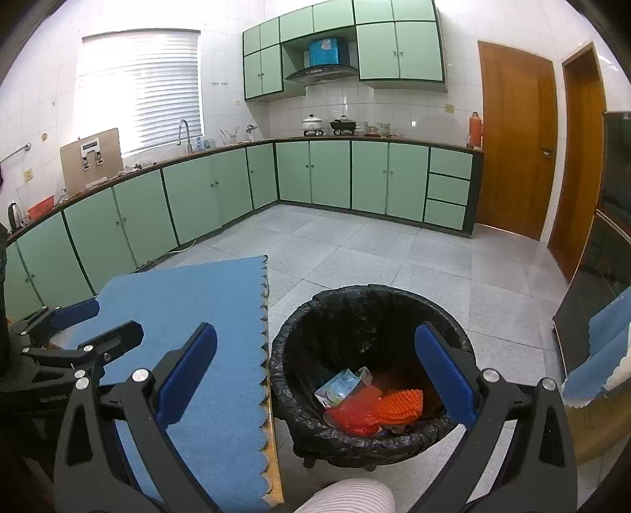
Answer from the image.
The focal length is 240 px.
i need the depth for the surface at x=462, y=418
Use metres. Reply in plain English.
The z-distance from the camera to the surface at x=462, y=418 is 0.063 m.
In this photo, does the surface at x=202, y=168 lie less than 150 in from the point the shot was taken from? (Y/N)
Y
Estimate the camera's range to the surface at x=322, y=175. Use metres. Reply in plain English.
The surface at x=322, y=175 appears at a camera distance of 2.300 m.
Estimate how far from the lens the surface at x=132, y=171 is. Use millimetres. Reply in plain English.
The z-distance from the camera to the surface at x=132, y=171 is 1297 mm.
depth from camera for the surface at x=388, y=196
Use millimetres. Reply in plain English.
Measured from the camera, the surface at x=388, y=196 is 2038 mm away.
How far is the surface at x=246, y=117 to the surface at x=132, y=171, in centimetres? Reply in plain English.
The surface at x=246, y=117 and the surface at x=132, y=171 sit about 171.3 cm from each other.
